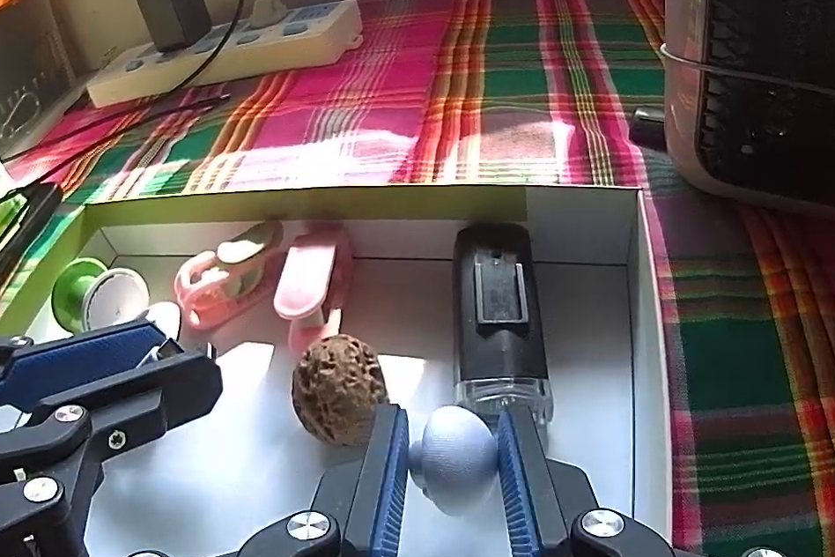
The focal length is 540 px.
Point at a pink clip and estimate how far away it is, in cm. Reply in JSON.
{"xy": [316, 276], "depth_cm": 17.1}
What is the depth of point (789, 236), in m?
0.186
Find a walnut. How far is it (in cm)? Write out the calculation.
Pixel: (336, 387)
Edge pixels: (315, 436), (361, 342)
Size in the image = √((361 − 315)² + (436 − 342)²) = 105 px
Physical size ≈ 2.9 cm
Distance = focal length × physical size ÷ size in the image = 540 × 2.9 ÷ 105 = 14.9 cm
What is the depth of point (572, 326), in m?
0.172
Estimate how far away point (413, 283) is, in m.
0.194
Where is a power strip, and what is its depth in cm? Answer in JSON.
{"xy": [311, 37], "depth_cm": 33.6}
